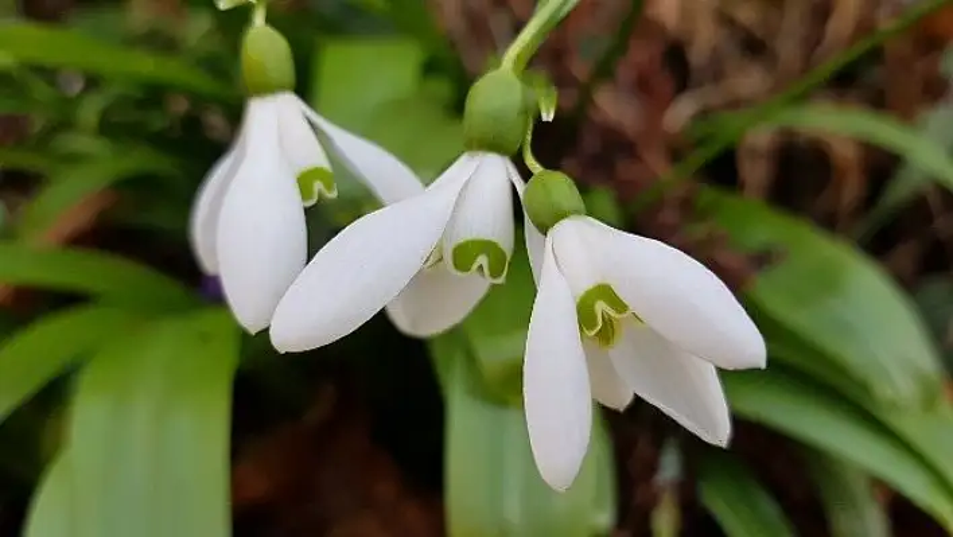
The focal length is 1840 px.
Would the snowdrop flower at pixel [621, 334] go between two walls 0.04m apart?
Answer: yes
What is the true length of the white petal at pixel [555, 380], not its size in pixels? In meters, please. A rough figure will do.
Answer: I'd guess 0.02m.
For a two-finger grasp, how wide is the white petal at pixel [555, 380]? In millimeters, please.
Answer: Approximately 6mm.
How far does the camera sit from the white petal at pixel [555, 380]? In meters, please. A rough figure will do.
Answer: Roughly 0.17m from the viewpoint.
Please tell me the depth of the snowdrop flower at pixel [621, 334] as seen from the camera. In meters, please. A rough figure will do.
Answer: 0.18m.
